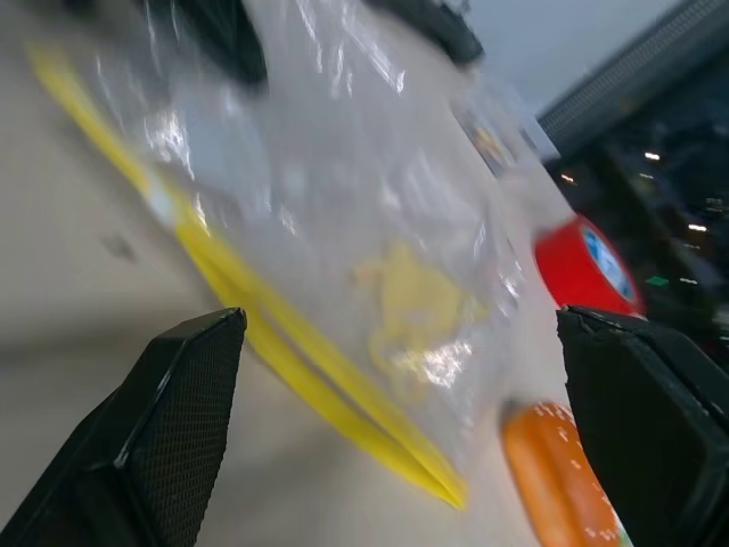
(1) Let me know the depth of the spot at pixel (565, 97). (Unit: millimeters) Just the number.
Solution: 804
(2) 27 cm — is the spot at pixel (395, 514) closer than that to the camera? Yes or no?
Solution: Yes
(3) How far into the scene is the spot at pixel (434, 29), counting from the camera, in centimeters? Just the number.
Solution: 53.4
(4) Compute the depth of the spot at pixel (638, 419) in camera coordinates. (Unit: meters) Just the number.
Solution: 0.069
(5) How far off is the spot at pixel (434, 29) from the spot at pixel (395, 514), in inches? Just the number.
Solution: 21.2
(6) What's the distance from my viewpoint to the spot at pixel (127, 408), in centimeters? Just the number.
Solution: 6.2
